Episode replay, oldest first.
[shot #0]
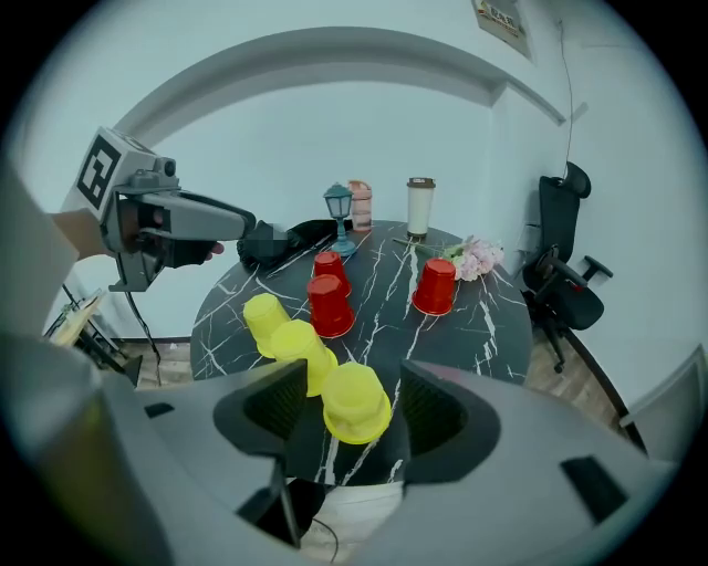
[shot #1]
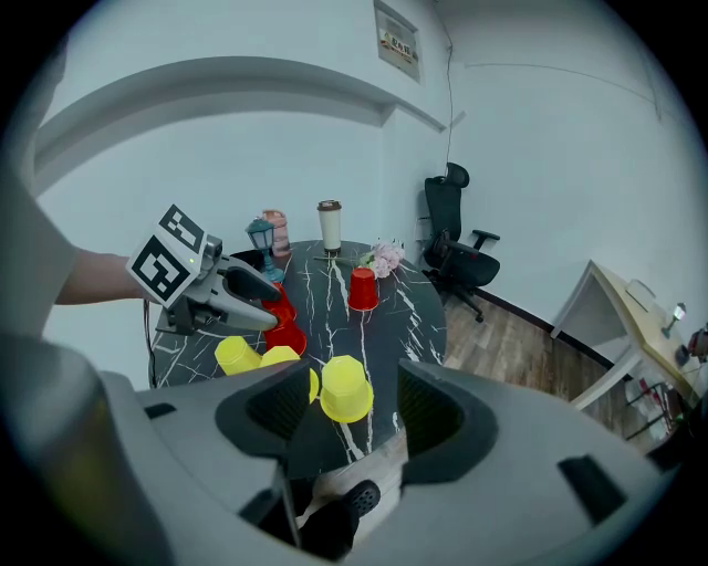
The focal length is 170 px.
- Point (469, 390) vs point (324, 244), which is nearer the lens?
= point (469, 390)
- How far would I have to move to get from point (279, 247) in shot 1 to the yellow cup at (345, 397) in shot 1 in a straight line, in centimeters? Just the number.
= 59.6
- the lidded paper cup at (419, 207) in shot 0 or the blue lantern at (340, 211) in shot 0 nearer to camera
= blue lantern
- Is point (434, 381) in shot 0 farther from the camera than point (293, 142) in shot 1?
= No
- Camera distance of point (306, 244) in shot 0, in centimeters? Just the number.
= 54.2
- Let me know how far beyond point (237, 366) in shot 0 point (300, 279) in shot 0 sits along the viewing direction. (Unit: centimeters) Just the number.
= 18.0
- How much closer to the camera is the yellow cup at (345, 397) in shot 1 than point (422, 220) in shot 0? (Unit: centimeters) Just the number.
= 34.5
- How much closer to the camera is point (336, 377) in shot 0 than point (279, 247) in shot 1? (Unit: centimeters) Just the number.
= 49.1
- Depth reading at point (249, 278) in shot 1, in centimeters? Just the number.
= 23.4
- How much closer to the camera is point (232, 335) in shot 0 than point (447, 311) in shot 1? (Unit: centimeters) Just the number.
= 104.7
